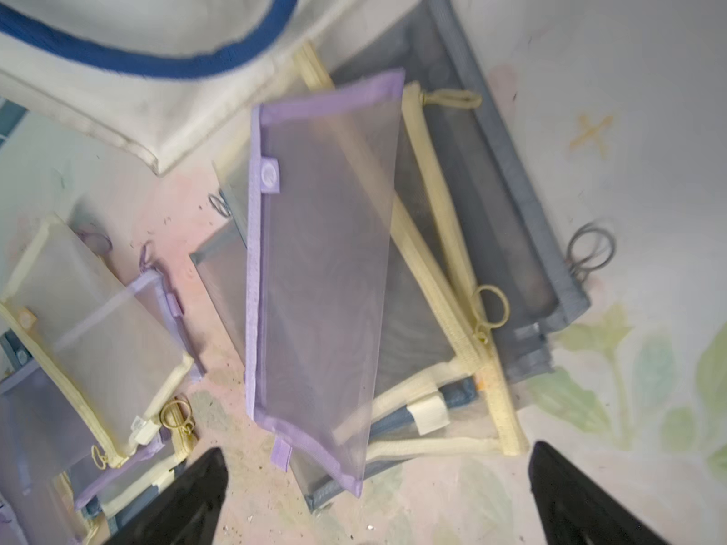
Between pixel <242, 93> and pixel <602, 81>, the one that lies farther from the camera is pixel <242, 93>.
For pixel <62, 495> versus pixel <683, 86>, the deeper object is pixel <62, 495>.
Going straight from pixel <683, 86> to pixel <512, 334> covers 16.3 cm.
